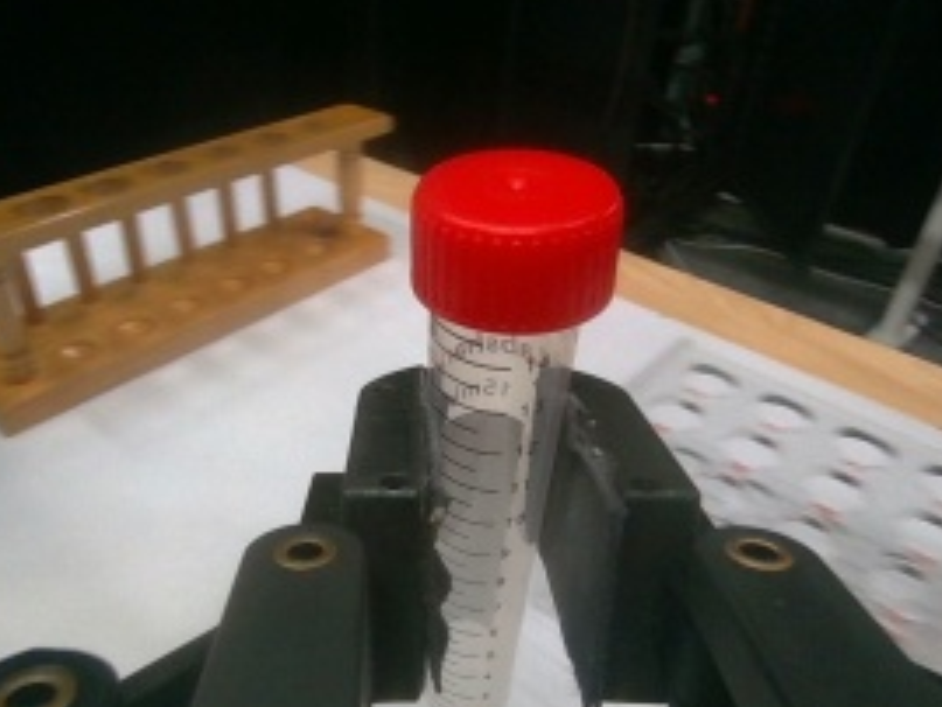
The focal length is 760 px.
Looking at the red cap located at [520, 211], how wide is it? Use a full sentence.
The width across the red cap located at [520, 211] works out to 0.016m.
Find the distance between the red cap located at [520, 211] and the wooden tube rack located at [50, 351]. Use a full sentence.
A straight line from the red cap located at [520, 211] to the wooden tube rack located at [50, 351] would be 0.336m long.
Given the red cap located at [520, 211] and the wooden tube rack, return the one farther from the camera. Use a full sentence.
Of the two, the red cap located at [520, 211] and the wooden tube rack, the farther is the wooden tube rack.
